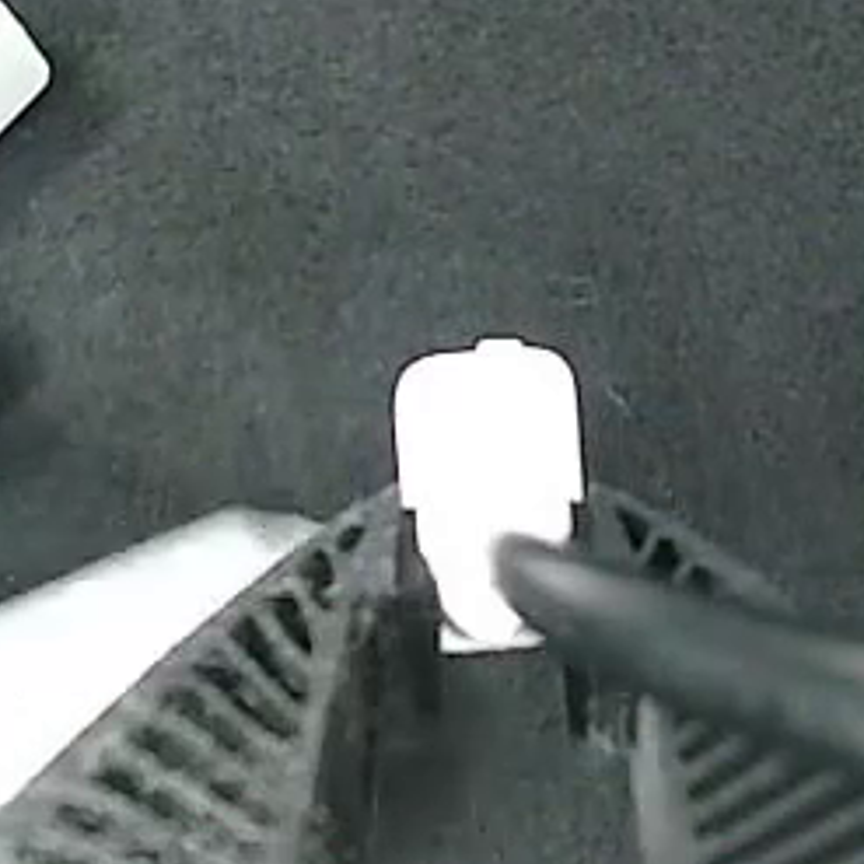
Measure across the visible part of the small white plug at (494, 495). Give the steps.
Real size ≈ 1.6 cm
Endpoints: (400, 506), (584, 486)
Size in the image = √((584 - 400)² + (506 - 486)²) = 185 px
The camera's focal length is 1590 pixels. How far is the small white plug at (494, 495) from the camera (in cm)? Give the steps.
Distance from the camera = focal length × real size / size in the image = 1590 × 1.6 / 185 = 13.8 cm
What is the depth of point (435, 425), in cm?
13.6
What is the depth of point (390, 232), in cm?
22.9
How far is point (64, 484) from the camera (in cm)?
22.2
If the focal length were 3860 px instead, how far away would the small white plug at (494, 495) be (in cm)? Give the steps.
Distance from the camera = focal length × real size / size in the image = 3860 × 1.6 / 185 = 33.4 cm
